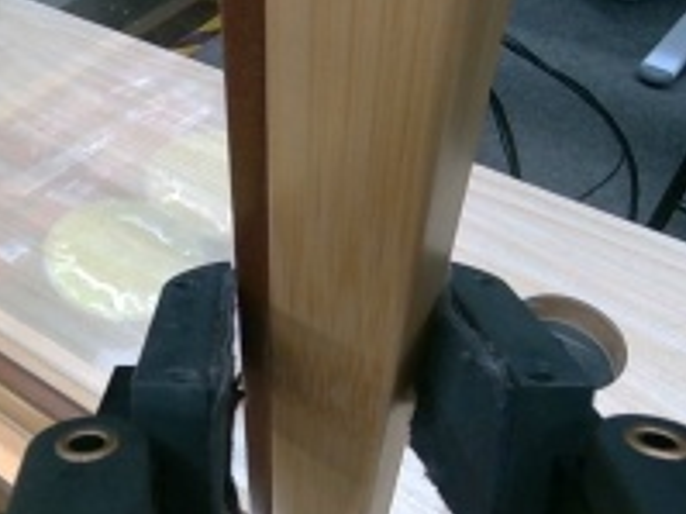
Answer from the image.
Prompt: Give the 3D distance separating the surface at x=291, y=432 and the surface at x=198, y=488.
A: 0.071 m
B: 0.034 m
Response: B

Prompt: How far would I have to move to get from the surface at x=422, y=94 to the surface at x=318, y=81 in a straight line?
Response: 0.010 m

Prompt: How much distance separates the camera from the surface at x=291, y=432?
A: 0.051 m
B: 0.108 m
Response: B

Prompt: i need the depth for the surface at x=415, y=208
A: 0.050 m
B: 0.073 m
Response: B

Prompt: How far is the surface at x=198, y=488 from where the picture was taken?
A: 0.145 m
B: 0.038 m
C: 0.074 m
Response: C

